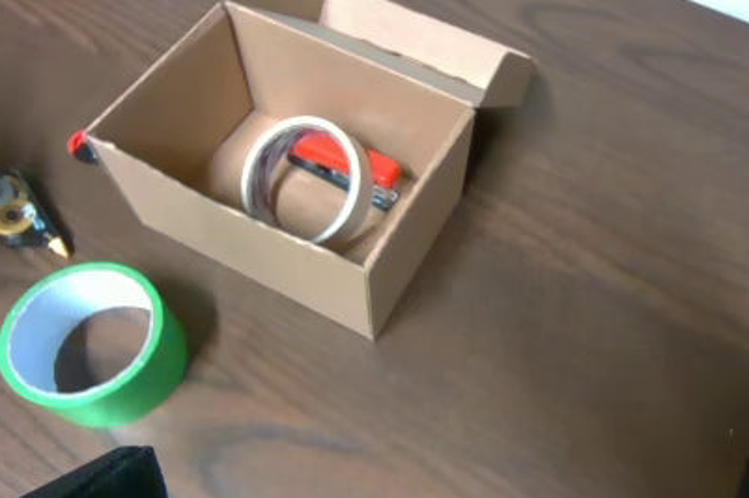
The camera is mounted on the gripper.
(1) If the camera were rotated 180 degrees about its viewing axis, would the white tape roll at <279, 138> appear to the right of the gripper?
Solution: Yes
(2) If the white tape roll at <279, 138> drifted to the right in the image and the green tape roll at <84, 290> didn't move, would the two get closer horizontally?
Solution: No
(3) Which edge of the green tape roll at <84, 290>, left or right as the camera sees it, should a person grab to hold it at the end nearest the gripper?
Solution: Right
